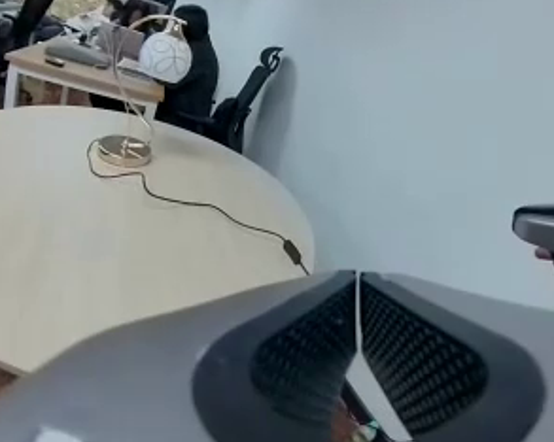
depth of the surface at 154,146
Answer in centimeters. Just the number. 89
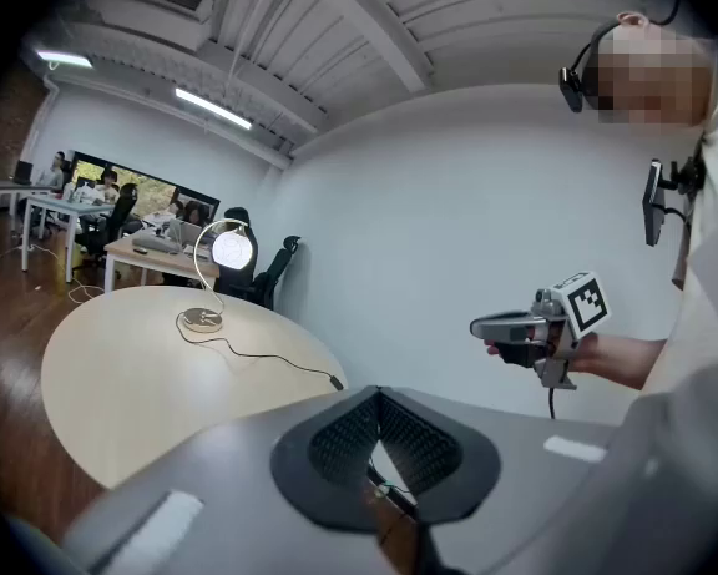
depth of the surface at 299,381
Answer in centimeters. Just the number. 55
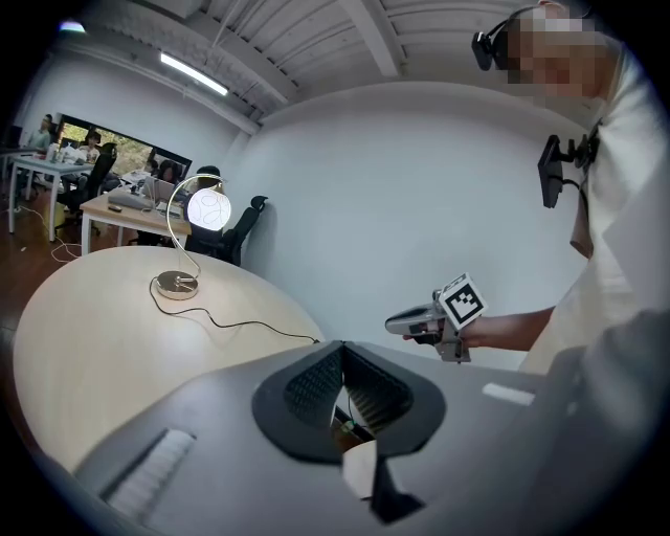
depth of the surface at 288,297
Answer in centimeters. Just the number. 79
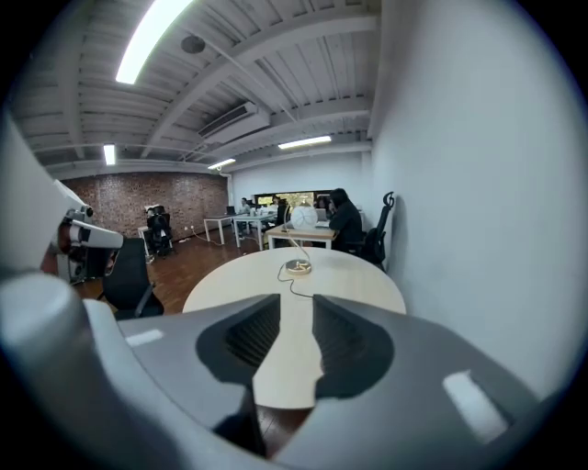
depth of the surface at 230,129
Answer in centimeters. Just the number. 216
